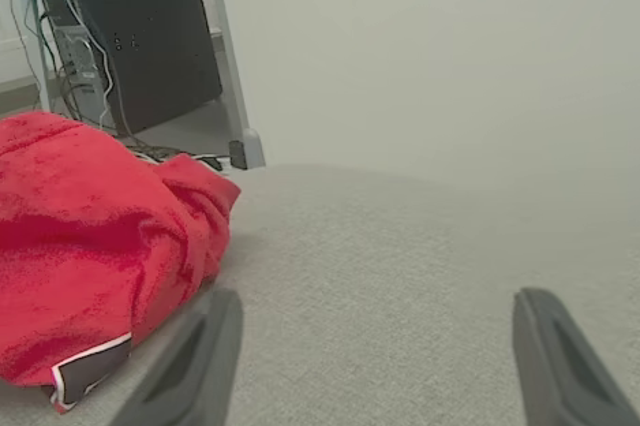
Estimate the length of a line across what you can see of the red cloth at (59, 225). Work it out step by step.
True span ≈ 14.1 cm
Endpoints: (10, 381), (90, 127)
Span in the image = √((90 - 10)² + (381 - 127)²) = 266 px
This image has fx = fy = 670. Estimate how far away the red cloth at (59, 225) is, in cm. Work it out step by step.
Depth = focal length · true span / span in the image = 670 · 14.1 / 266 = 35.5 cm
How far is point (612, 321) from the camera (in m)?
0.317
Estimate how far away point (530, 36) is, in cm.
77.0
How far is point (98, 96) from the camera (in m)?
1.984
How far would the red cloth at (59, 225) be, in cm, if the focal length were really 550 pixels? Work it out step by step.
Depth = focal length · true span / span in the image = 550 · 14.1 / 266 = 29.2 cm
